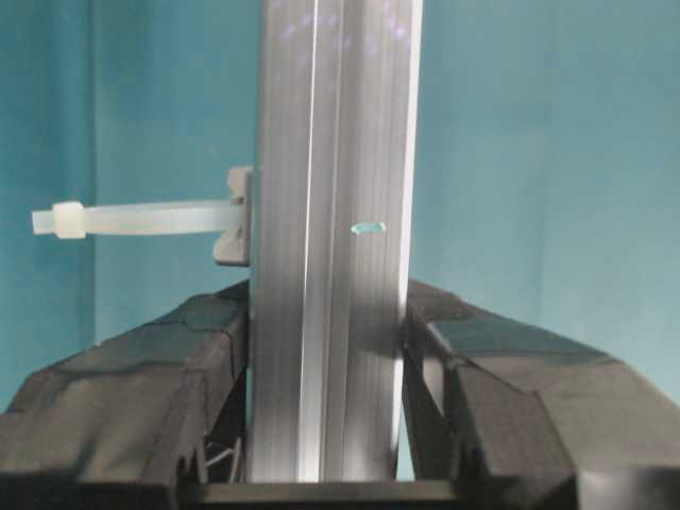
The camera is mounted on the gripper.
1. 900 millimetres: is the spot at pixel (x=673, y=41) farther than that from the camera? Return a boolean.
false
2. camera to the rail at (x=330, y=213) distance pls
11.8 centimetres
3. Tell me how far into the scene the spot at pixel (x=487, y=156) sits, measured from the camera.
48.3 centimetres
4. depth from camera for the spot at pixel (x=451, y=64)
47.6 centimetres
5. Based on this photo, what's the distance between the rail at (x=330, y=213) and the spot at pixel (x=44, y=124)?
40.8 centimetres
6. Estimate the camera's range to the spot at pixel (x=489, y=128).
48.1 centimetres
